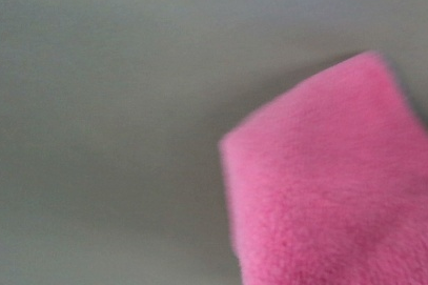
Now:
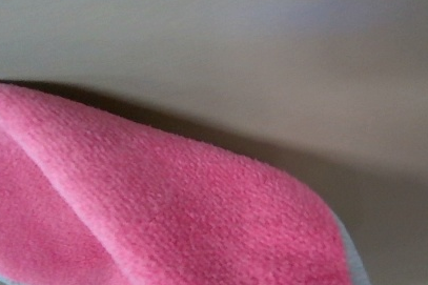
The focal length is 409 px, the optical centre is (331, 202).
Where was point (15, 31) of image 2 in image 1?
out of view
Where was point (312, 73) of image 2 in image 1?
[256, 79]
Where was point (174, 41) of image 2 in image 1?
[166, 25]
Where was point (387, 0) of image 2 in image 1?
[316, 50]
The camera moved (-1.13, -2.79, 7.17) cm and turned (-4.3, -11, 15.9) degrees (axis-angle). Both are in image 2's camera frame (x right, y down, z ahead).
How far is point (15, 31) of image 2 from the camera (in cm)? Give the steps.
Same point in image 1: out of view, so can't triangulate
Estimated depth ≈ 15.9 cm
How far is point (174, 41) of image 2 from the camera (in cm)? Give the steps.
Same point in image 1: (166, 25)
Lens distortion: small
With the camera's turn undone = (166, 25) rotated by (4.3, 11, -15.9) degrees = (204, 41)
Parallax in x = 204 - 174 = 30 px
Pixels from centre = 204 - 331 = -127 px
Depth = (focal length * move right - pixels from centre * move ahead) / parallax = (409 * (-1.13) - (-127) * 7.17) / 30 = (-462.17 - (-910.59)) / 30 = 448.42 / 30 = 14.9 cm
